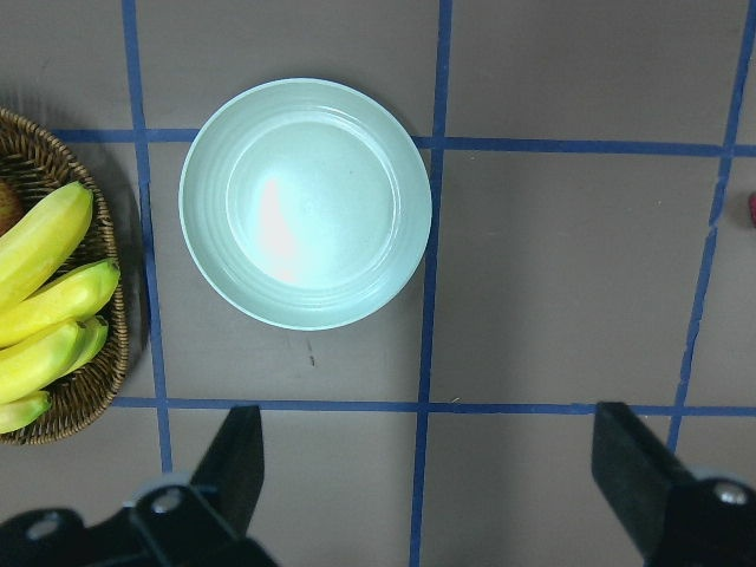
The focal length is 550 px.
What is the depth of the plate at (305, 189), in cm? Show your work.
True size ≈ 19.6 cm
Opposite edges: (305, 78), (305, 328)
Size in pixels = 328 - 78 = 250 px
Distance = focal length * true size / size in pixels = 550 * 19.6 / 250 = 43.1 cm
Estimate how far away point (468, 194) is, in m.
0.457
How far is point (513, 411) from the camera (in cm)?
51.2
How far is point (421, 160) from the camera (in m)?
0.425
